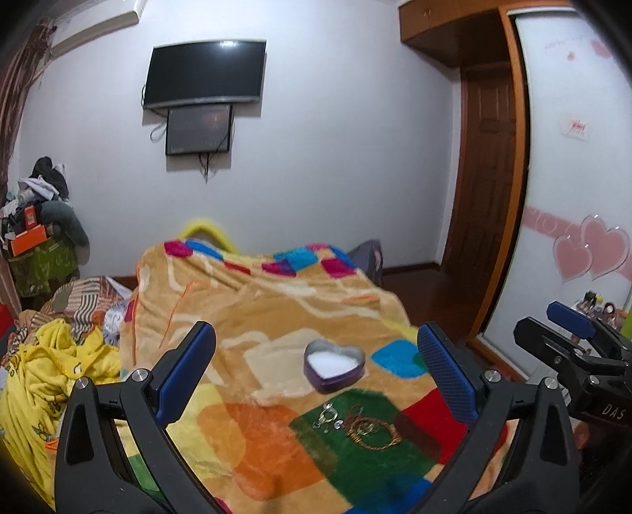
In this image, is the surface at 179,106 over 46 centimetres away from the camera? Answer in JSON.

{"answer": true}

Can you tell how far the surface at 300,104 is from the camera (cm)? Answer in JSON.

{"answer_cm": 134.7}

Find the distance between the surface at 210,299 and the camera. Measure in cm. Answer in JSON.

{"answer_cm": 58.0}

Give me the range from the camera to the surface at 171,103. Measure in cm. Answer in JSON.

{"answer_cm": 101.4}

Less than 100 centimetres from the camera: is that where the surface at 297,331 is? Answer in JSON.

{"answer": true}

